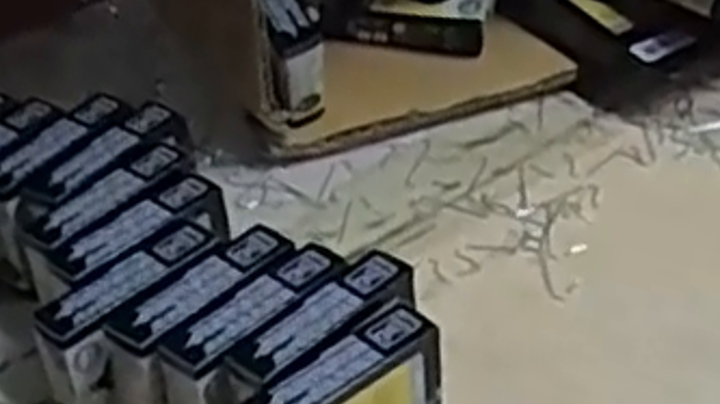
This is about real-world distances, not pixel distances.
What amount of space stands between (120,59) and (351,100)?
0.133m

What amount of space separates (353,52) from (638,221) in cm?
16.5

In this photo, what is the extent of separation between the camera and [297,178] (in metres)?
0.572

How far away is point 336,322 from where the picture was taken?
1.376 ft

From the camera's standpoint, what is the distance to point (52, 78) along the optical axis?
62.3 centimetres

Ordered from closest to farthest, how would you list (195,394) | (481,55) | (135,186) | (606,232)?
1. (195,394)
2. (135,186)
3. (606,232)
4. (481,55)

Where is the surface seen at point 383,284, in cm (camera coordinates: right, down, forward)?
(0.8, 2.8, 43.5)

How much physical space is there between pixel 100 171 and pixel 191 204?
41 millimetres

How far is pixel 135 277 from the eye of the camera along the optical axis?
43.5 cm

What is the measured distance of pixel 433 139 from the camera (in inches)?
23.27

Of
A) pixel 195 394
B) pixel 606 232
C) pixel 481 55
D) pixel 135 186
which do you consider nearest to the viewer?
pixel 195 394

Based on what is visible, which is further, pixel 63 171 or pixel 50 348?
pixel 63 171

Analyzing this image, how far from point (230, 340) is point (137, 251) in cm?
5.7

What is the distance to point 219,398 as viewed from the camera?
41.1 centimetres

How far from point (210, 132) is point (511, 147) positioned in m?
0.138

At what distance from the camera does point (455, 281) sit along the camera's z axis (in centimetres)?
51.7

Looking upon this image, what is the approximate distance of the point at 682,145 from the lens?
58.2 centimetres

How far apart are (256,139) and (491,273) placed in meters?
0.131

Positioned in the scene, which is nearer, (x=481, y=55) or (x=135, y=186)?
(x=135, y=186)

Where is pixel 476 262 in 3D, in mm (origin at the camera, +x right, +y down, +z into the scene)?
(48, 25, 528)

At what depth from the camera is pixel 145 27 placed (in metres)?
0.669

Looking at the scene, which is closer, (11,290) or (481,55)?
(11,290)

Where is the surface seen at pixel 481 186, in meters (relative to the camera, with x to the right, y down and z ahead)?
(0.053, -0.007, 0.567)
